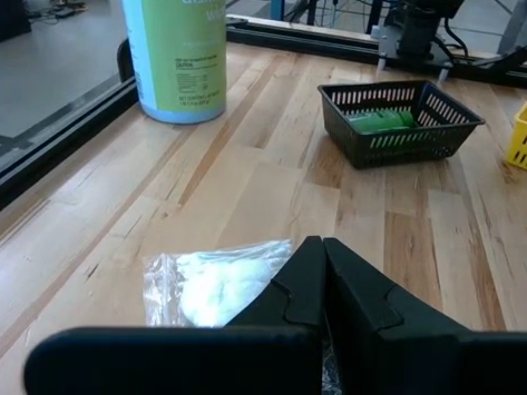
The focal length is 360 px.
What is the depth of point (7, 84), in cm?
246.2
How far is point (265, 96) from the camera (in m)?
0.51
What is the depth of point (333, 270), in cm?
8.3
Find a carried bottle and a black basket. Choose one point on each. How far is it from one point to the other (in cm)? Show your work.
Carried bottle: pixel (175, 22), depth ≈ 35.8 cm
Black basket: pixel (428, 142), depth ≈ 38.8 cm
Offset in the image plane ≈ 28.7 cm
Depth offset = 38.8 - 35.8 = 3.0 cm
Total distance = √(offset in the image plane² + depth offset²) = √(28.7² + 3.0²) = 28.9 cm
